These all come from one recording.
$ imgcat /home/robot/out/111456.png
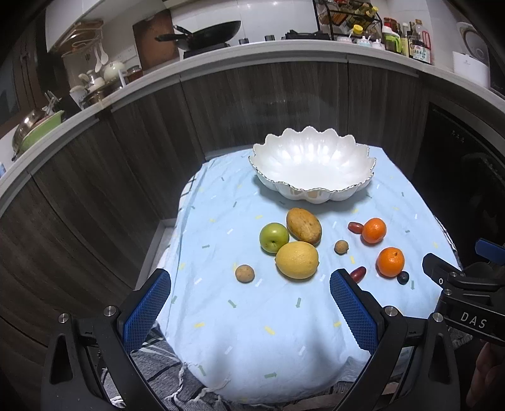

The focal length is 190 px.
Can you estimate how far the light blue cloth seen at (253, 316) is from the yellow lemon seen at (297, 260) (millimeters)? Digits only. 97
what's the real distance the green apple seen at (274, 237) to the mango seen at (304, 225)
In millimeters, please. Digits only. 56
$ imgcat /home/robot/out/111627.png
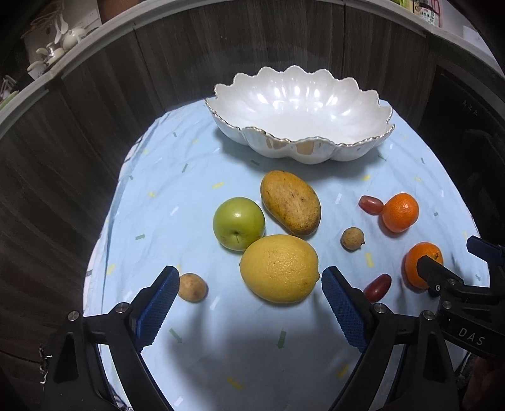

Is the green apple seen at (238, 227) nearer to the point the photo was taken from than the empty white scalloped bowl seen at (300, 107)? yep
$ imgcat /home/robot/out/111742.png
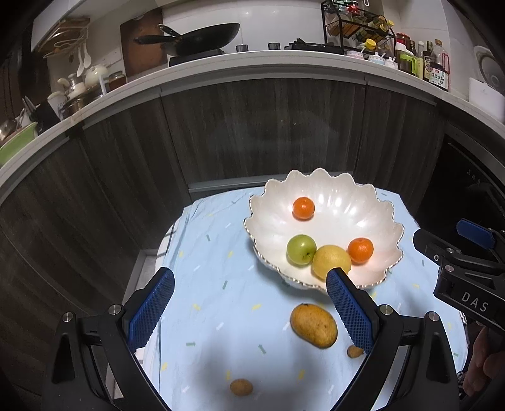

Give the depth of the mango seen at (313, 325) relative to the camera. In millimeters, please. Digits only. 210
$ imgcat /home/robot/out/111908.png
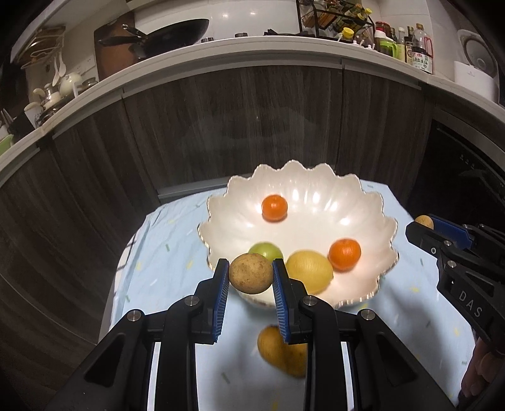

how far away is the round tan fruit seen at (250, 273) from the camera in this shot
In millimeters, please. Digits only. 105
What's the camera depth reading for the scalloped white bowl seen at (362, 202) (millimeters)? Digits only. 288
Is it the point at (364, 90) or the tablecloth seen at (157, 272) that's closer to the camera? tablecloth seen at (157, 272)
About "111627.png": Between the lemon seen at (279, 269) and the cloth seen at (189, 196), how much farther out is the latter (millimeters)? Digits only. 102
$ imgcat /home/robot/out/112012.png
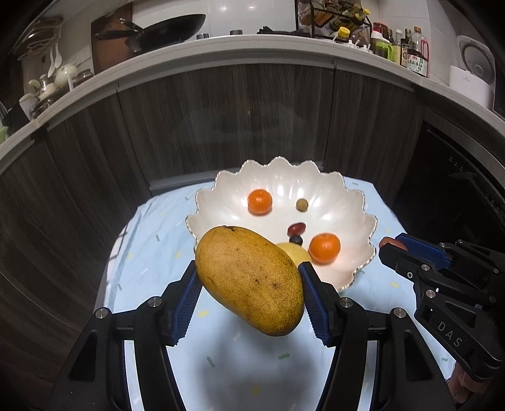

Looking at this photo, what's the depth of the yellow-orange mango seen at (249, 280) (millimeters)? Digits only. 94
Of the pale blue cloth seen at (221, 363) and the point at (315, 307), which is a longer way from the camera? pale blue cloth seen at (221, 363)
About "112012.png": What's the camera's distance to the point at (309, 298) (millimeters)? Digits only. 91
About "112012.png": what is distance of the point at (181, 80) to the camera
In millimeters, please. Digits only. 369
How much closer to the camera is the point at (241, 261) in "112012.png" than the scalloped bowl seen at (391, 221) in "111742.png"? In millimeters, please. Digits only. 190
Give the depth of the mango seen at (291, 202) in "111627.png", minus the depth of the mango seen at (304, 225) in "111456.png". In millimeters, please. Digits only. -128
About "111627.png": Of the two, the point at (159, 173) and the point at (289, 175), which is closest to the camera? point at (289, 175)
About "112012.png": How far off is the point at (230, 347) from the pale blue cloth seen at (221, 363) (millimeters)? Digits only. 25
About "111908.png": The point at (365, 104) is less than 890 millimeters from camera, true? yep
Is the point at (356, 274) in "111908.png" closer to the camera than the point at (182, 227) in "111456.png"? yep
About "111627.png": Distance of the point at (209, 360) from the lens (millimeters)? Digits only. 128
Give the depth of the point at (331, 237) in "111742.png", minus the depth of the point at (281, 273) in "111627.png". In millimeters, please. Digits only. 220
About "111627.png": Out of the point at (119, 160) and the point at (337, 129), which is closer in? point at (337, 129)
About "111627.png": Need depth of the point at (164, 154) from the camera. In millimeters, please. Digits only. 281
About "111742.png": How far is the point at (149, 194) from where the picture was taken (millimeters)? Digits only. 644
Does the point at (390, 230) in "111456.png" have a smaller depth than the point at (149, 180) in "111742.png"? yep
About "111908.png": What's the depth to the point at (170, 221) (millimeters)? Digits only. 361
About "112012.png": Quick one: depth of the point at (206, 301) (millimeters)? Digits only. 243
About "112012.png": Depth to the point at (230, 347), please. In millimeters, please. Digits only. 197
